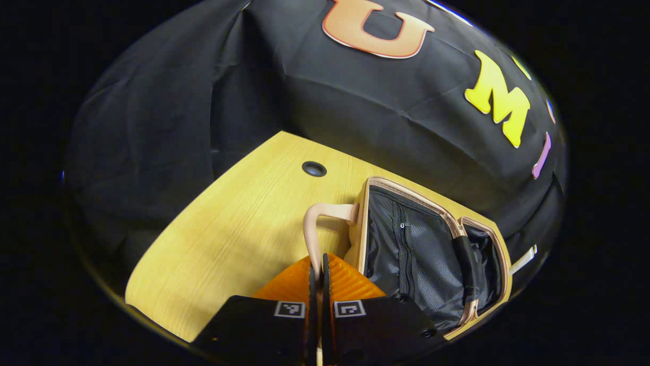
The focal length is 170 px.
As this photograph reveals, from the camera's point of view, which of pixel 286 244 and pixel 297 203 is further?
pixel 297 203

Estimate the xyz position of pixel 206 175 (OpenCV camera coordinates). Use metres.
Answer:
(-0.414, -0.032, 0.479)

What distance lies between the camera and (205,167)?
18.17 inches

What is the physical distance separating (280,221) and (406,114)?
0.369 metres

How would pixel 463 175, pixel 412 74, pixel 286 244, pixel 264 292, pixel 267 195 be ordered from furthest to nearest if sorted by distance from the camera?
pixel 463 175 → pixel 412 74 → pixel 267 195 → pixel 286 244 → pixel 264 292

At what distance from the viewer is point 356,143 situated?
401 mm

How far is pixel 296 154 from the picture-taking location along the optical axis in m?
0.342

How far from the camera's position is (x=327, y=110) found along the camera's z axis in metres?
0.363

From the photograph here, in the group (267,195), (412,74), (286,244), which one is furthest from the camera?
(412,74)

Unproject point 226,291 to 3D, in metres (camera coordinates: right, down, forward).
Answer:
(-0.090, 0.113, 0.103)

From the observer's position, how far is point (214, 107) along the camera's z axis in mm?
362

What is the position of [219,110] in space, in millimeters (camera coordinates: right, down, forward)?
(-302, -239, 372)

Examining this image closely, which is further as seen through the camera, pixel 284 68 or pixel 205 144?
pixel 205 144

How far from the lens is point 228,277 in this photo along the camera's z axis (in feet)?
0.379

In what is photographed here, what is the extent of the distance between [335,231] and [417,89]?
1.271 feet

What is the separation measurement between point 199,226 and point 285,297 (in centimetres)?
13.8

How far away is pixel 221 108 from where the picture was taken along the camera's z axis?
370 mm

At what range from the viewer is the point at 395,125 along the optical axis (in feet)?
1.161

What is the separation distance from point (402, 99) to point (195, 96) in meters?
0.533

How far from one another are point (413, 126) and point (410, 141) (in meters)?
0.046

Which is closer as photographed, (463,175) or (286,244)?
(286,244)

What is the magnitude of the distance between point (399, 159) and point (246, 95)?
451mm

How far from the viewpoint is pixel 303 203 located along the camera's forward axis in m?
0.234
